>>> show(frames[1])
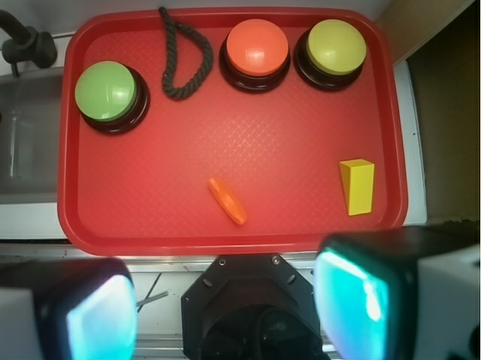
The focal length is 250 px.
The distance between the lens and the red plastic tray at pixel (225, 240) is 28.0 centimetres.
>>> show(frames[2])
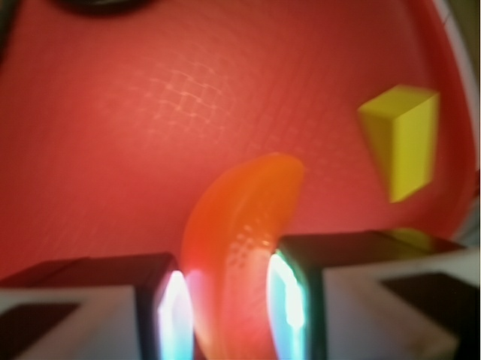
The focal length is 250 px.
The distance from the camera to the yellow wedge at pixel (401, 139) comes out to 12.4 centimetres.
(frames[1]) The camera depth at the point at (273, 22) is 29.9 centimetres.
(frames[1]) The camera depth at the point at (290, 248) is 27.2 centimetres.
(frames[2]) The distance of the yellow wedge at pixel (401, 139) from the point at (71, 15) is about 17.2 centimetres.
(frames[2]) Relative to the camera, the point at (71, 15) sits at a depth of 10.4 centimetres.
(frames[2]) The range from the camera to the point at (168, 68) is 11.6 centimetres.
